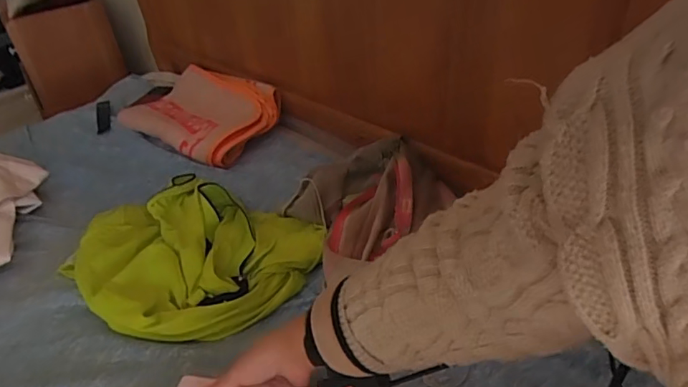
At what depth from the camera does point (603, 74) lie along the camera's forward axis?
0.685 ft

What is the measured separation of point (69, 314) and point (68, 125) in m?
0.660

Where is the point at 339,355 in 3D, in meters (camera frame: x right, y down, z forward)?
(-0.004, 0.151, 0.472)

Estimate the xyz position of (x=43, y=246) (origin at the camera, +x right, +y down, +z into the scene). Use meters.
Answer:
(-0.540, 0.095, 0.907)

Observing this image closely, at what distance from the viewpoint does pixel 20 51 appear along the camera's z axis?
170.6 centimetres

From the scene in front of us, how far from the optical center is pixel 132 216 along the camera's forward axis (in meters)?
0.869

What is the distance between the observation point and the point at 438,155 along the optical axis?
2.674ft

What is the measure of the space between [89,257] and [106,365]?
17.4 centimetres

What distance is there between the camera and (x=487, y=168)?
2.579 feet

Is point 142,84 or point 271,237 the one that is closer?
point 271,237

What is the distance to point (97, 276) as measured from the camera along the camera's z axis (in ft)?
2.515

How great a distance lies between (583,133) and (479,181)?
0.602m

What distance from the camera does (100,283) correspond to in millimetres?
762

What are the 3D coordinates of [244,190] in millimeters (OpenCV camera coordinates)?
(-192, -5, 966)

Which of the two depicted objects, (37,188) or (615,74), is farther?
(37,188)

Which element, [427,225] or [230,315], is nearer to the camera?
[427,225]

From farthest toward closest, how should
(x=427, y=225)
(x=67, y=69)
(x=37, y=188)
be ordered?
(x=67, y=69)
(x=37, y=188)
(x=427, y=225)

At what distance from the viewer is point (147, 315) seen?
0.702 m

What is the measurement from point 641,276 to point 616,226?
22 mm

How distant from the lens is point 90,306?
2.434 ft

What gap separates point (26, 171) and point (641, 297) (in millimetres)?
1087

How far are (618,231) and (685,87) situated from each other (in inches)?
2.43

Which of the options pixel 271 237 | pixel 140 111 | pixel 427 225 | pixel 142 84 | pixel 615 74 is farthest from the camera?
pixel 142 84
